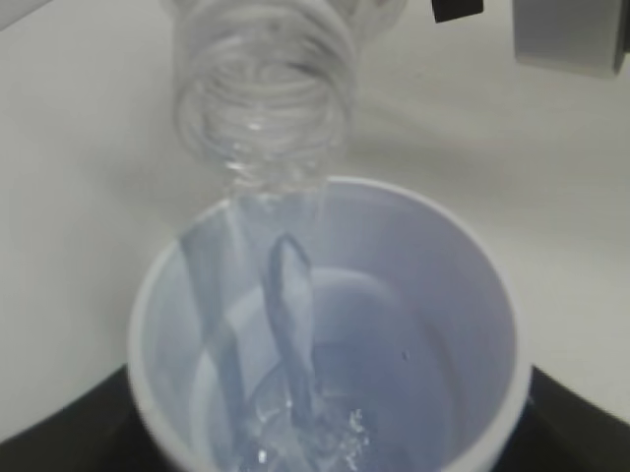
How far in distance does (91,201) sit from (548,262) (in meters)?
0.233

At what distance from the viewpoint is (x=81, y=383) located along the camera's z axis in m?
0.205

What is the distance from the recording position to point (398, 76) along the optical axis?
303mm

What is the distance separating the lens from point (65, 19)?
1.266ft

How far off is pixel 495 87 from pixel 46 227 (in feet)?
0.864

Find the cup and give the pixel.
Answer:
(492,295)

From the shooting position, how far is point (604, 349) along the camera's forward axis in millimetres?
191

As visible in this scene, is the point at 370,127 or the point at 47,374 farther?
the point at 370,127

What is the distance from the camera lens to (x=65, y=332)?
8.67 inches

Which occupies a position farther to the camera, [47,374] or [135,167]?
[135,167]

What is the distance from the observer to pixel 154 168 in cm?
27.7

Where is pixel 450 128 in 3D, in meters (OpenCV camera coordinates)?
(0.075, -0.051, 0.271)

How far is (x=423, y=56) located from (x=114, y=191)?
206 millimetres

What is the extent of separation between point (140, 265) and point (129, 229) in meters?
0.026

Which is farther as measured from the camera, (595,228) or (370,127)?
(370,127)

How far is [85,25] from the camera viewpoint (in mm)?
378

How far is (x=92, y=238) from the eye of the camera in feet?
0.824

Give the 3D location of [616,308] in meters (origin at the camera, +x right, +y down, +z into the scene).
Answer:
(0.123, 0.036, 0.200)
